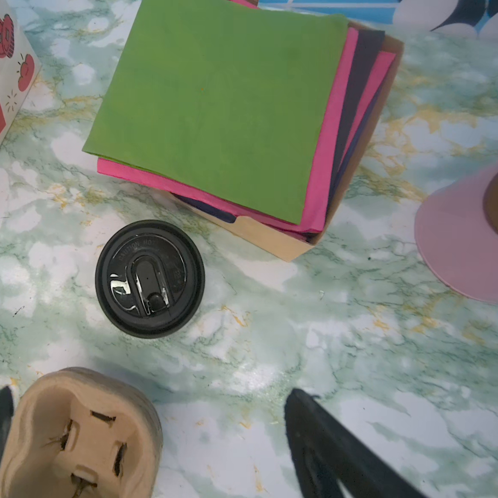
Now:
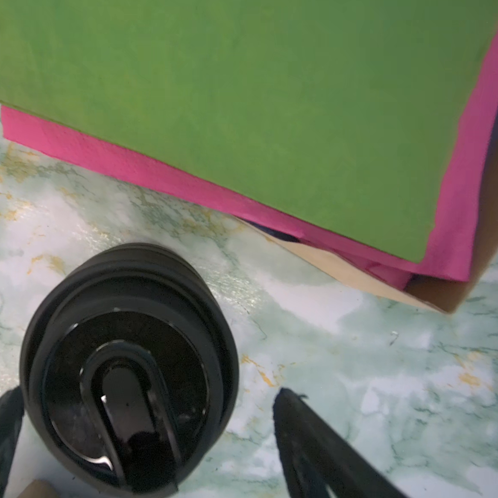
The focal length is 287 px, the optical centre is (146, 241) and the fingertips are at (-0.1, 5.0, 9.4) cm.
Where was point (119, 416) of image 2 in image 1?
[143, 284]
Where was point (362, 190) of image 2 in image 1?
[262, 189]
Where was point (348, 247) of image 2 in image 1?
[260, 217]
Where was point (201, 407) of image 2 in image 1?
[182, 281]
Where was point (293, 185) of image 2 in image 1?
[226, 186]
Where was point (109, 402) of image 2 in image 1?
[139, 277]
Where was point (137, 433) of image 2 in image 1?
[151, 293]
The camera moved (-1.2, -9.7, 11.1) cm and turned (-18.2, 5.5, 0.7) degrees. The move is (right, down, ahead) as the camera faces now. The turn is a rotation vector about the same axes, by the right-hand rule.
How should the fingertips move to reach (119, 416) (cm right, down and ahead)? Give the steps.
Match in image 1: (143, 284)
Lens distortion: small
With the camera's turn undone = (143, 284) rotated by (18.2, -5.5, -0.7) degrees = (115, 192)
Disparity in y = 192 − 416 = -224 px
Pixels from centre = 192 − 241 = -49 px
Depth = (focal length × move down − pixels from centre × move ahead) ÷ disparity = (287 × (-9.7) − (-49) × 11.1) ÷ (-224) = (-2783.9 − (-543.9)) ÷ (-224) = -2240 ÷ (-224) = 10.0 cm
Right of the camera ≈ -1.0 cm
Down from the camera ≈ 5.8 cm
Offset = (right, down, depth) − fingertips = (-1.0, 5.8, 10.0) − (-0.1, 5.0, 9.4) = (-0.9, 0.8, 0.6) cm
Between the fingers? yes
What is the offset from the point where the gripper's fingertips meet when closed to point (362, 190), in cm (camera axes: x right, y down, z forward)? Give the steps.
Match in image 1: (262, 189)
Lens distortion: small
With the camera's turn undone = (262, 189) rotated by (18.2, -5.5, -0.7) degrees = (241, 88)
Disparity in x = 241 − 362 = -121 px
Pixels from centre = 241 − 146 = 95 px
Depth = (focal length × move right − pixels from centre × move ahead) ÷ disparity = (287 × (-1.2) − 95 × 11.1) ÷ (-121) = (-344.4 − 1054.5) ÷ (-121) = -1398.9 ÷ (-121) = 11.6 cm
Right of the camera ≈ 8.7 cm
Down from the camera ≈ -1.9 cm
Offset = (right, down, depth) − fingertips = (8.7, -1.9, 11.6) − (-0.1, 5.0, 9.4) = (8.8, -6.9, 2.2) cm
Between the fingers? no
